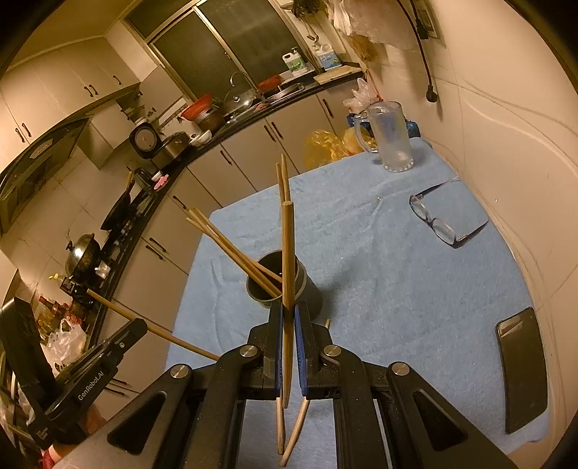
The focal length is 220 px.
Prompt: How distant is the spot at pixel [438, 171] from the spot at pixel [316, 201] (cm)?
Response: It's about 29.5 cm.

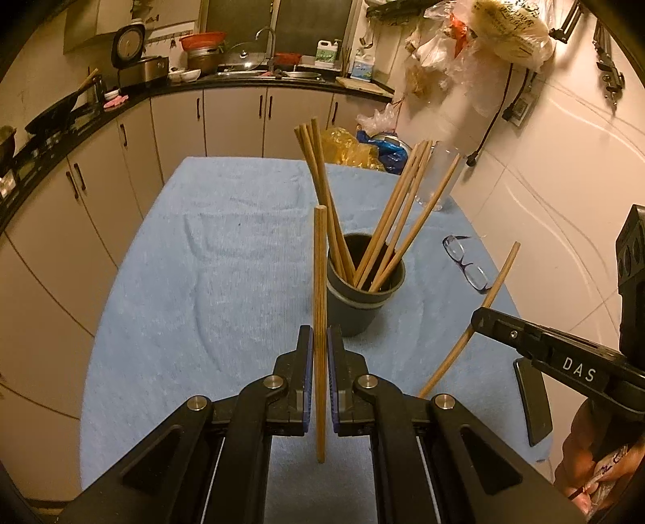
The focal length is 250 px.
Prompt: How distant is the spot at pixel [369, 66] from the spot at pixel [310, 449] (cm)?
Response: It's about 191.3 cm.

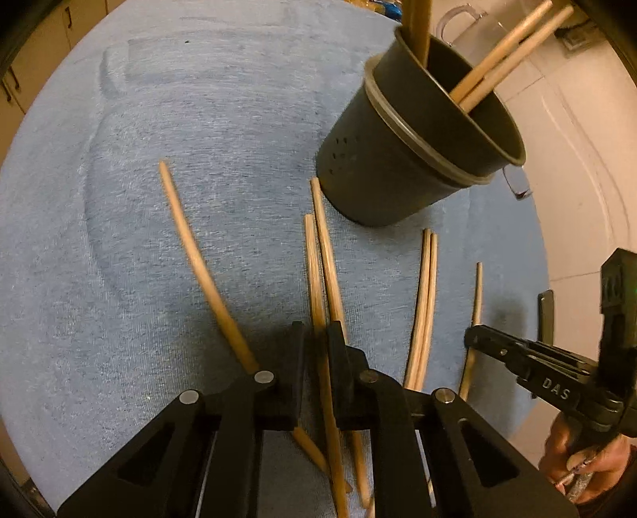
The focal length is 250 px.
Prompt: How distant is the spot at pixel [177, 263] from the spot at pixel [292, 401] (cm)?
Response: It's about 8.9 cm.

